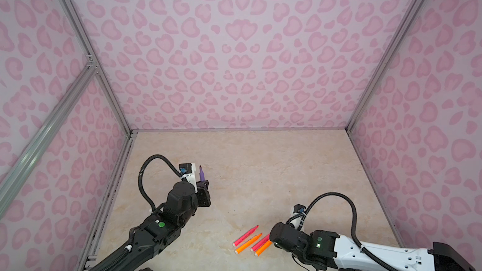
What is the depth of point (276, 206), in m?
0.960
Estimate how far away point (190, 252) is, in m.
0.843
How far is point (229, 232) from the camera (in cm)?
88.8
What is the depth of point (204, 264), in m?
0.816
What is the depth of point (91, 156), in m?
0.967
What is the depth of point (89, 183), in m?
0.951
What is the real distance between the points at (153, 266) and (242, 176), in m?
0.495
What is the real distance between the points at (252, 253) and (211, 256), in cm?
14.5
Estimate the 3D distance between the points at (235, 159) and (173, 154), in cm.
30.6
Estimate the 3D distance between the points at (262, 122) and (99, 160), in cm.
80.3
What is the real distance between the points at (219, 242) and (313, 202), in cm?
37.4
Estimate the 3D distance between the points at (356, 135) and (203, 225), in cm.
91.7
